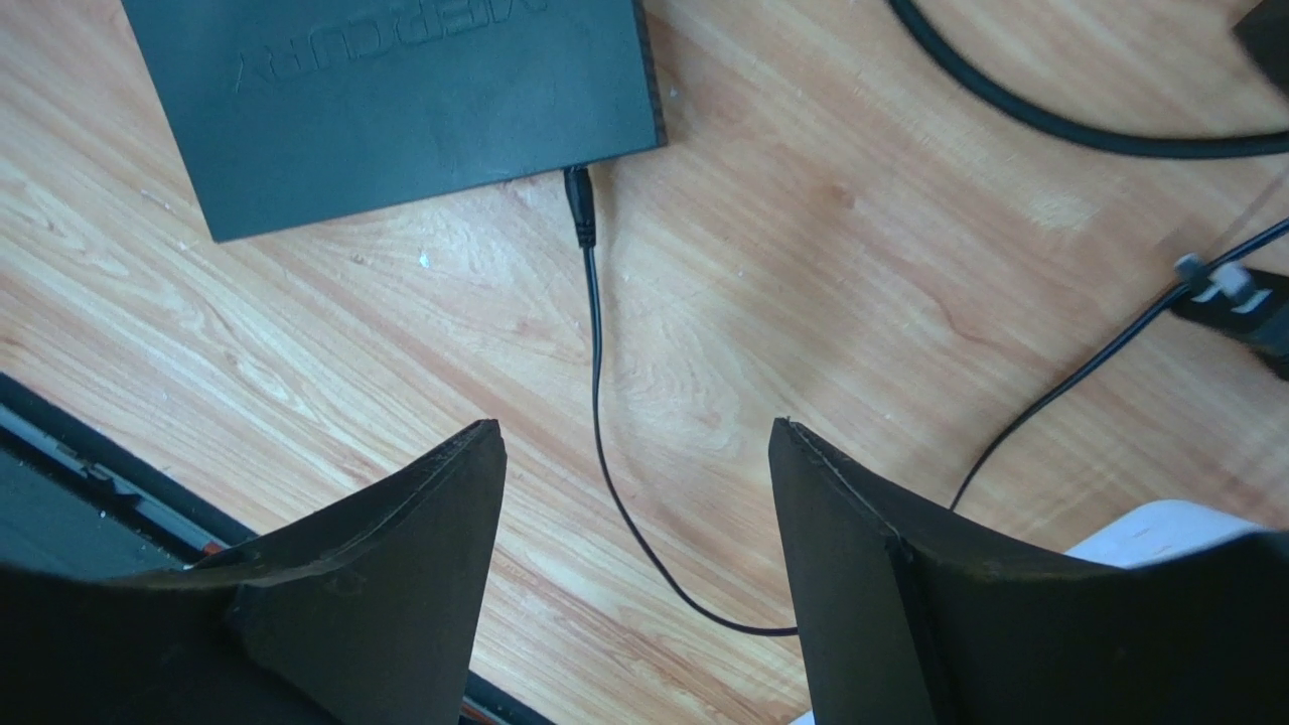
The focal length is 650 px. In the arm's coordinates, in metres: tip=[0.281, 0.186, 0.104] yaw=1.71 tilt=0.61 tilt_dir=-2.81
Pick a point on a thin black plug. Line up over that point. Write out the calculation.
Thin black plug: pixel (579, 189)
Where the gripper would land: (670, 339)
Error right in the picture ≈ -0.028 m
Error up in the picture ≈ 0.053 m
Picture right, in the arm's axes = (cos(yaw), sin(yaw)) = (cos(1.71), sin(1.71)) = (-0.139, 0.990)
Picture up, in the arm's axes = (-sin(yaw), cos(yaw)) = (-0.990, -0.139)
Move = error right × picture right + error up × picture up = -0.028 × (-0.139, 0.990) + 0.053 × (-0.990, -0.139) = (-0.049, -0.035) m
Goal = tip + move = (0.281, 0.186) + (-0.049, -0.035) = (0.232, 0.151) m
Distance to move = √((-0.049)² + (-0.035)²) = 0.060 m
Lined up already (within 0.02 m)? 0.060 ≥ 0.02, so no
